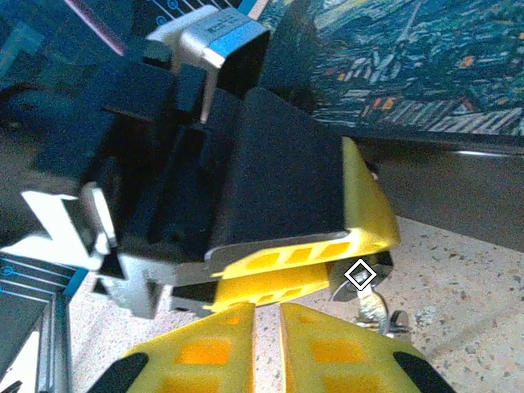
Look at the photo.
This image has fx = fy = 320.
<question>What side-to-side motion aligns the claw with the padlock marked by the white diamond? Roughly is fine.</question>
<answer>3cm right</answer>
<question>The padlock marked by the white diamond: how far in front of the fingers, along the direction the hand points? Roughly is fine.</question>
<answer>2cm</answer>
